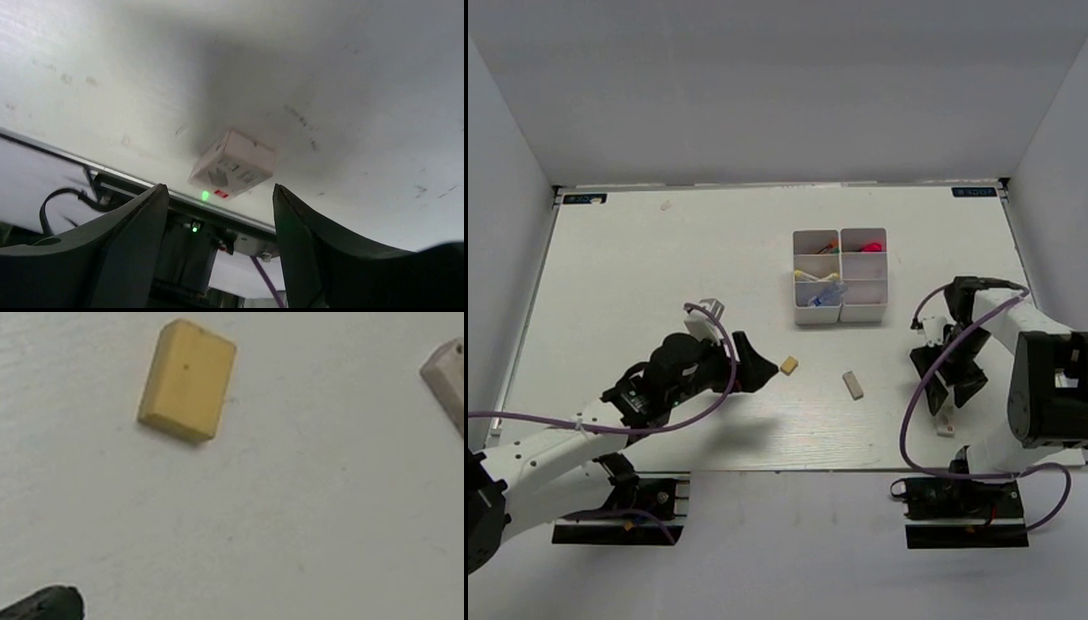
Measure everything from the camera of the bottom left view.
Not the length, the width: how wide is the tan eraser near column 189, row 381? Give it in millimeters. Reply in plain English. The true width of the tan eraser near column 189, row 381 is 24 mm.
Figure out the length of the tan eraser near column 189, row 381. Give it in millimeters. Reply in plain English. Along its longest axis, the tan eraser near column 189, row 381 measures 35 mm.
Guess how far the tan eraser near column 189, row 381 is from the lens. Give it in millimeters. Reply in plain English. The depth of the tan eraser near column 189, row 381 is 248 mm.
